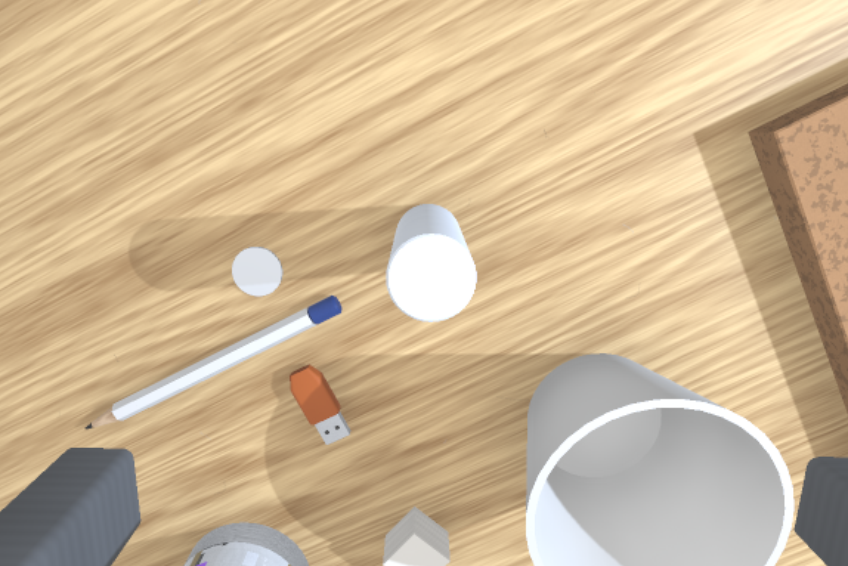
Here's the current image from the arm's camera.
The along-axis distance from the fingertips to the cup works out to 0.148 meters.
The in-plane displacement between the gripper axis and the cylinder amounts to 0.004 meters left and 0.018 meters up.
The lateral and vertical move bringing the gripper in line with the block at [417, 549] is 0.007 meters left and 0.123 meters down.
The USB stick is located 0.182 meters from the end effector's fingertips.
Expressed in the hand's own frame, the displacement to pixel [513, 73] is 0.030 meters right, 0.078 meters up and 0.172 meters forward.
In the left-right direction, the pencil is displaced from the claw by 0.091 meters left.
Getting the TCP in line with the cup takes 0.092 meters right and 0.095 meters down.
